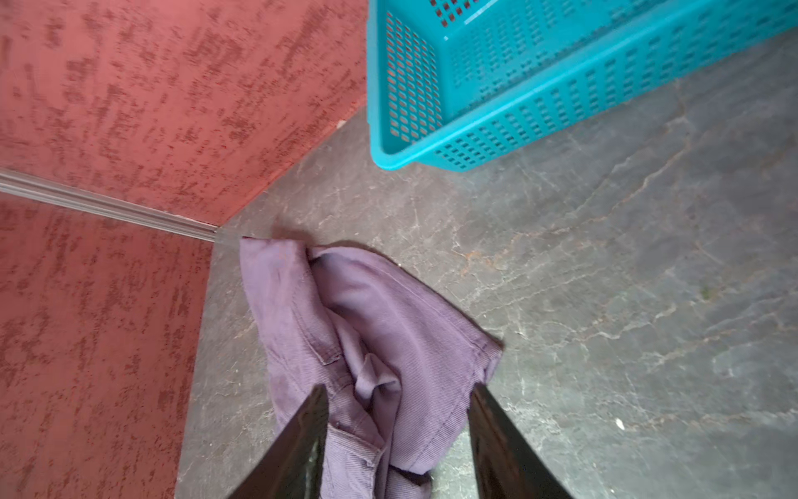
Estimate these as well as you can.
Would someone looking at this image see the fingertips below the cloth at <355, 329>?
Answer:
Yes
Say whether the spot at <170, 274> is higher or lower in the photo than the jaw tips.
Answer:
Higher
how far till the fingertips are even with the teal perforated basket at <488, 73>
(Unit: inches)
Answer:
12.3 inches
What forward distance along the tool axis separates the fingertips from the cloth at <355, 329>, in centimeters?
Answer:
21.6 centimeters
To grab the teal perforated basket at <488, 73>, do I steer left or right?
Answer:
Right
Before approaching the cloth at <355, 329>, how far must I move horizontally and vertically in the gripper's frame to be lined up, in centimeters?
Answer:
Left: 5.2 centimeters, down: 16.6 centimeters
